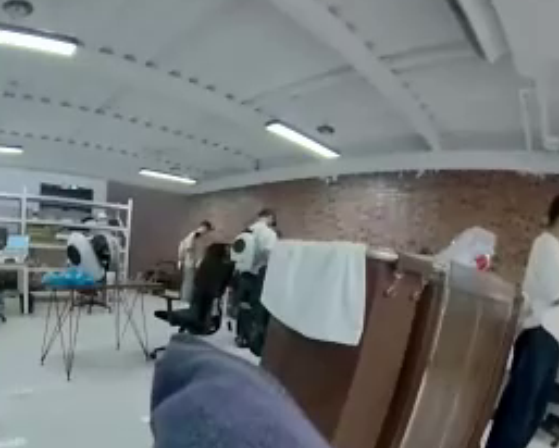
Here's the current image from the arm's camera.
Query: What's the z-distance of the spot at (x=16, y=70) from the camera? In m, please. Return JSON.
Result: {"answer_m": 2.76}
Query: At what distance from the camera does the spot at (x=451, y=118) appear? In m, please. Return JSON.
Result: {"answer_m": 3.72}
Query: Using depth, how far is the spot at (x=16, y=70) from the spot at (x=85, y=242)? In m, please. Return JSON.
Result: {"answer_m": 2.23}
Query: Give the depth of the spot at (x=272, y=172) relative to the camera. In m, please. Return JSON.
Result: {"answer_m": 5.81}
Query: Of the spot at (x=305, y=44) and the spot at (x=42, y=433), which lies nearer to the camera? Return JSON.
Result: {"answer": "spot at (x=42, y=433)"}
Query: Compute the depth of the spot at (x=144, y=64) in camera coordinates. In m, please. Return JSON.
Result: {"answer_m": 3.13}
